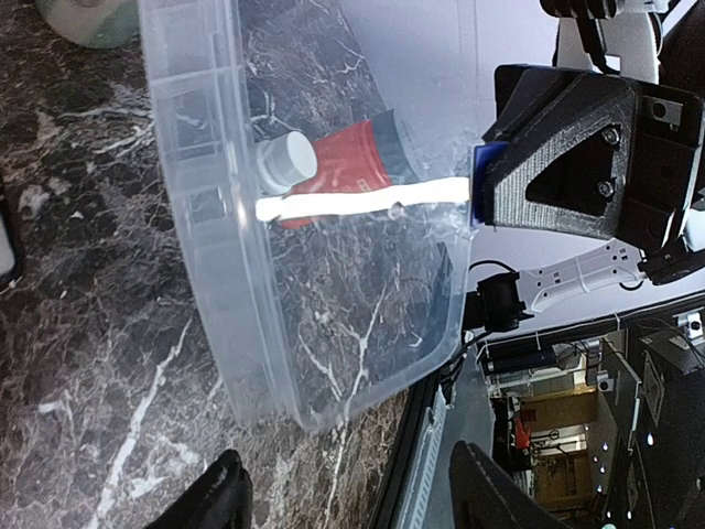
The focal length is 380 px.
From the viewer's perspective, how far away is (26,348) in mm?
105

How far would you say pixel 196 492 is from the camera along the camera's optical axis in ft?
0.23

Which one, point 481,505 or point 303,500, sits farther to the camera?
point 303,500

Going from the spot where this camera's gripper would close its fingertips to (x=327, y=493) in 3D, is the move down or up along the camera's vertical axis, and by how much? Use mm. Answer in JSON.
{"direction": "down", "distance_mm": 114}

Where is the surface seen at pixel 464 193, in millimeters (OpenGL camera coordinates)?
(37, 22, -110)

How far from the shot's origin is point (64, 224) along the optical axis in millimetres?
130

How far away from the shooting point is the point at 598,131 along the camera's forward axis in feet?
0.37

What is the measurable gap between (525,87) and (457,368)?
55.8 cm

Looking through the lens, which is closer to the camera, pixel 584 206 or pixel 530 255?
pixel 584 206

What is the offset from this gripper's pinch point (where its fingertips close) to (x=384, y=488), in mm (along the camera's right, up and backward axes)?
(38, -161, -229)

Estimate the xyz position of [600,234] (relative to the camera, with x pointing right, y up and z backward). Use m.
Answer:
(0.104, 0.013, -0.128)

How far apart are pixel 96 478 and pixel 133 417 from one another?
3.4 cm

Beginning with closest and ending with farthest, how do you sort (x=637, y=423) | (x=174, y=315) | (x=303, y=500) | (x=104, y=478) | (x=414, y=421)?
(x=104, y=478), (x=174, y=315), (x=303, y=500), (x=414, y=421), (x=637, y=423)

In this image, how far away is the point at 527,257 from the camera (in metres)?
0.75

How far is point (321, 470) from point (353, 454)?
0.05 metres

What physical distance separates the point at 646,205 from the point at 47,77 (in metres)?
0.27

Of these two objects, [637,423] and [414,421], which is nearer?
[414,421]

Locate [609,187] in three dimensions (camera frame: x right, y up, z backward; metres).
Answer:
(0.103, 0.030, -0.119)

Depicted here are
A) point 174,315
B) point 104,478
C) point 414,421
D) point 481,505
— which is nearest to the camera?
point 481,505

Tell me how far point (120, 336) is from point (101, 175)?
0.247ft

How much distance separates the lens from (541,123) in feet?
0.35

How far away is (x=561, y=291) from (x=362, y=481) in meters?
0.38

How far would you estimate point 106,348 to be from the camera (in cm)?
13.7

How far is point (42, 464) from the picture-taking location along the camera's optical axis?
96 millimetres

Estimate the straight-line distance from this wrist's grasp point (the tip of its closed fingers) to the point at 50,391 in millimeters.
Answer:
116

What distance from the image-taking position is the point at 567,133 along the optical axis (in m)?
0.10

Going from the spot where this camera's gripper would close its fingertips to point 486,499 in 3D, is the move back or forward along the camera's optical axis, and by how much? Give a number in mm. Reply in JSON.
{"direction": "back", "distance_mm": 24}
